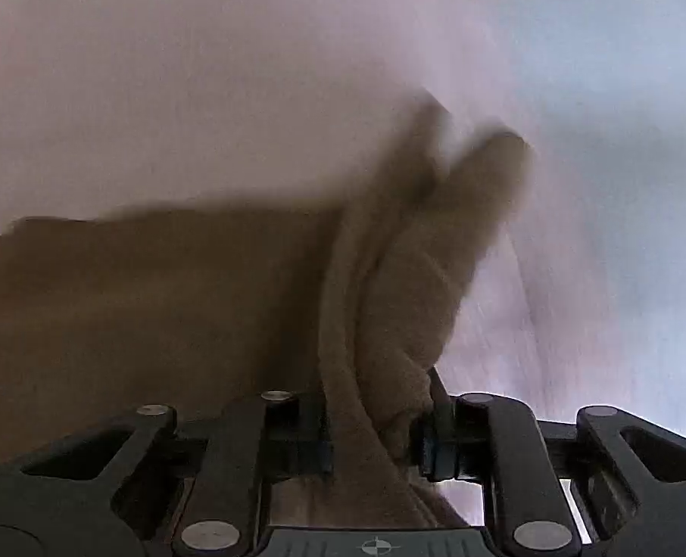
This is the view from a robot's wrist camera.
Give an estimate of the distance between the spot at (376, 154) and the spot at (42, 91). (Unit: metres)
=> About 0.242 meters.
Which would the camera see as farther away: the spot at (376, 154) or the spot at (135, 222)?
=> The spot at (376, 154).
how far is it the spot at (216, 505) to the spot at (74, 323)
(Unit: metres)
=> About 0.144 meters.
The spot at (42, 91) vs the spot at (74, 323), which is nearer the lens?
=> The spot at (74, 323).
Range to the spot at (322, 30)? (Unit: metres)
=> About 0.362 meters.
